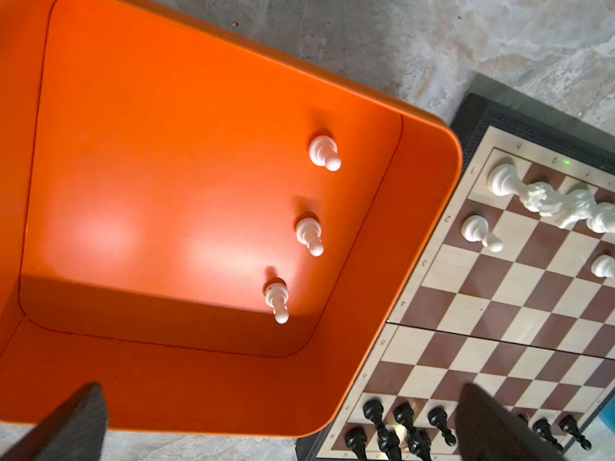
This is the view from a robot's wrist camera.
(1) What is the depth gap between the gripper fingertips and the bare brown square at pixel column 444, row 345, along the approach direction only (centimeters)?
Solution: It's 13.1 cm.
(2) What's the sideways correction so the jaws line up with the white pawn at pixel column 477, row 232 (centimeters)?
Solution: Should be 12.2 cm to the right.
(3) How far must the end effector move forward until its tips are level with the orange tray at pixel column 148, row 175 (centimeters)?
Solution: Looks like 11.5 cm.
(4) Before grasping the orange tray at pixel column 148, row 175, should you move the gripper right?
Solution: no
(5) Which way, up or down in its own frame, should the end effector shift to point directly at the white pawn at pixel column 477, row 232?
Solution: To aim directly at the white pawn at pixel column 477, row 232, the end effector must shift, in its own frame, down.
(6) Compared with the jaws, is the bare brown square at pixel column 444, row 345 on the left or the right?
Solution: right
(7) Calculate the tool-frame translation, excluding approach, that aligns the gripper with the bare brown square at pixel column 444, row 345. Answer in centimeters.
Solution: It's 12.4 cm to the right and 12.9 cm down.
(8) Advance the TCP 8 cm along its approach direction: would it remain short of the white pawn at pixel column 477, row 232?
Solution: yes
